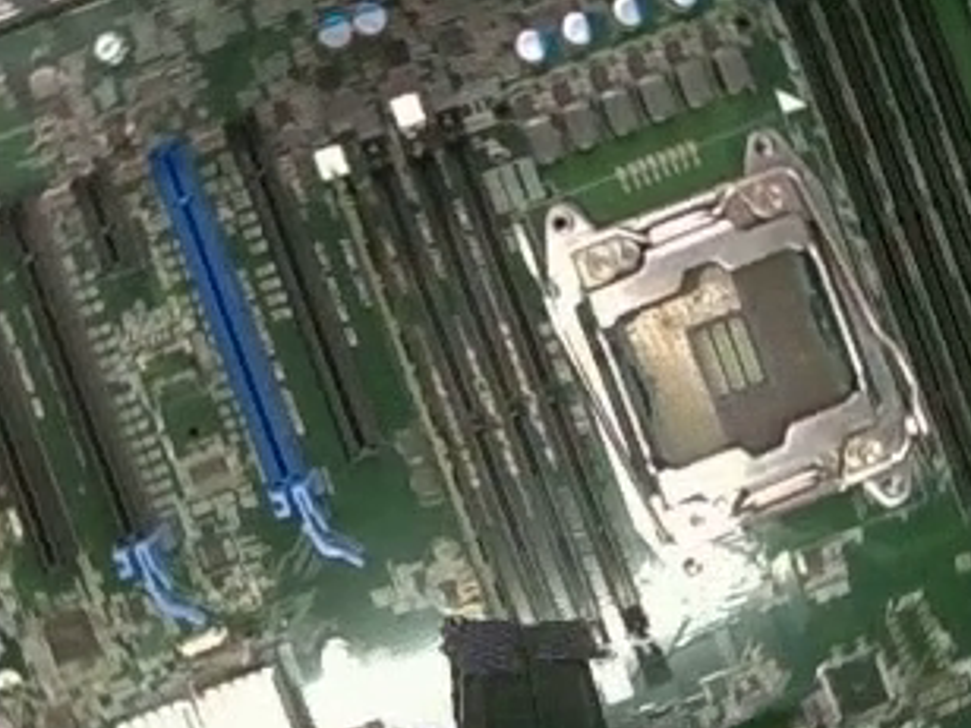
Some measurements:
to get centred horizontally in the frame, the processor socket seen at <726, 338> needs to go left.
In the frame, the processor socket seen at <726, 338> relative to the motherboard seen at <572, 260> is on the right.
